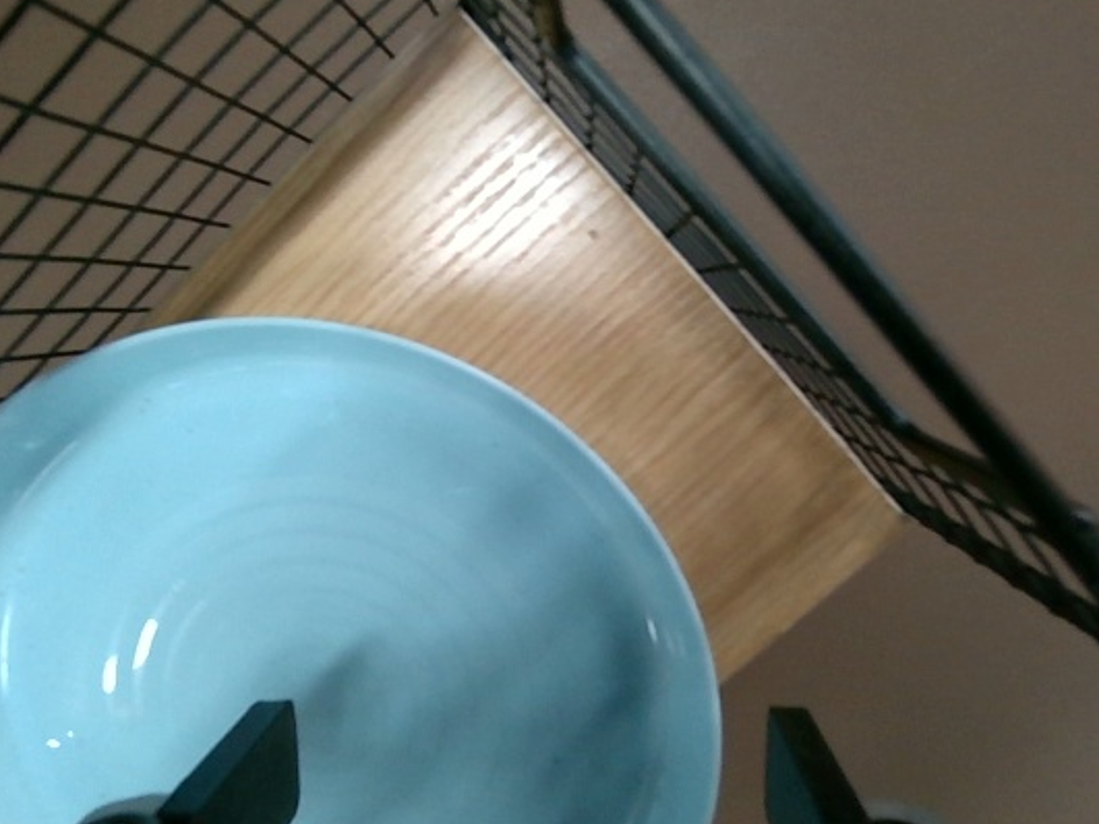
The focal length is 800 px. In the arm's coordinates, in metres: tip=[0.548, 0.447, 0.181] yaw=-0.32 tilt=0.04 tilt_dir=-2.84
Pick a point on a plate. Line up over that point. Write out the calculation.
Plate: at (218, 516)
Where the gripper would land: (548, 685)
Gap right in the image ~ -0.072 m
Gap up in the image ~ 0.040 m
Image right, in the arm's axes = (cos(yaw), sin(yaw)) = (cos(-0.32), sin(-0.32)) = (0.949, -0.315)
Image up, in the arm's axes = (-sin(yaw), cos(yaw)) = (0.315, 0.949)
Move = gap right * image right + gap up * image up = -0.072 * (0.949, -0.315) + 0.040 * (0.315, 0.949) = (-0.056, 0.061) m
Goal = tip + move = (0.548, 0.447) + (-0.056, 0.061) = (0.492, 0.508) m
Length of the move = sqrt((-0.056)**2 + 0.061**2) = 0.083 m
Lined up before moving (within 0.02 m)? 0.083 >= 0.02, so no
